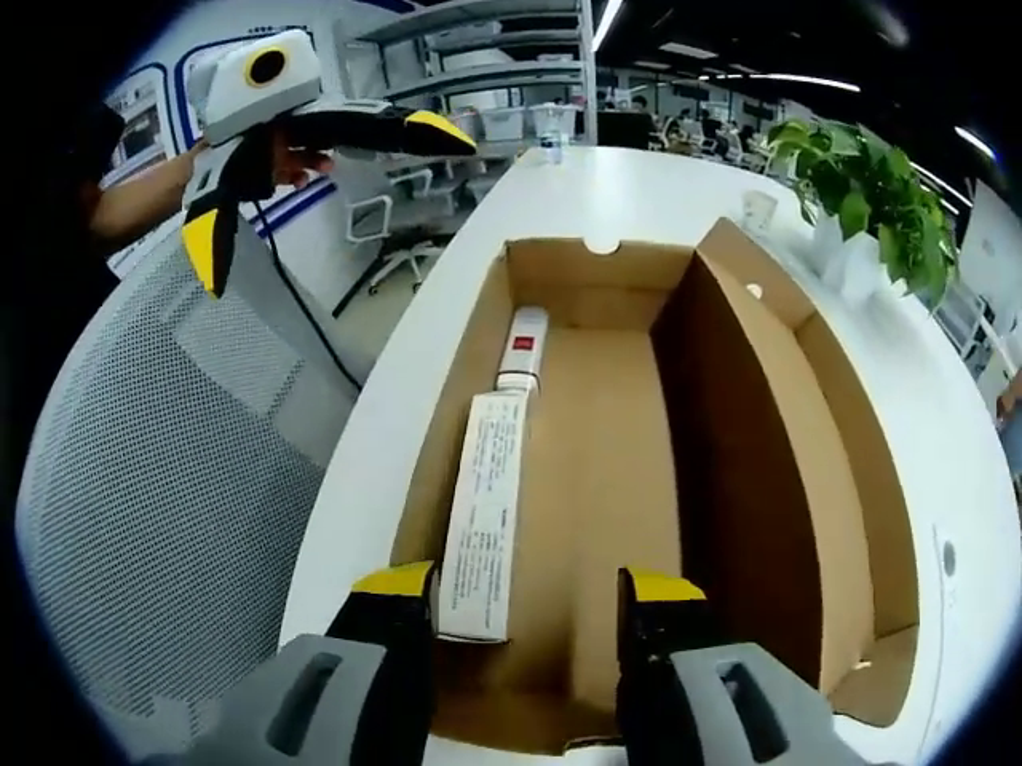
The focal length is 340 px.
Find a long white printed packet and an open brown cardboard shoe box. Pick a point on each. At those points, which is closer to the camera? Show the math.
Long white printed packet: at (484, 535), depth ~ 12.8 cm
Open brown cardboard shoe box: at (596, 463), depth ~ 21.3 cm
Compare the depths: 12.8 < 21.3
Closer: long white printed packet
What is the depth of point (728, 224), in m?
0.199
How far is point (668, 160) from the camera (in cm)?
93.3
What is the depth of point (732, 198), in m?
0.625
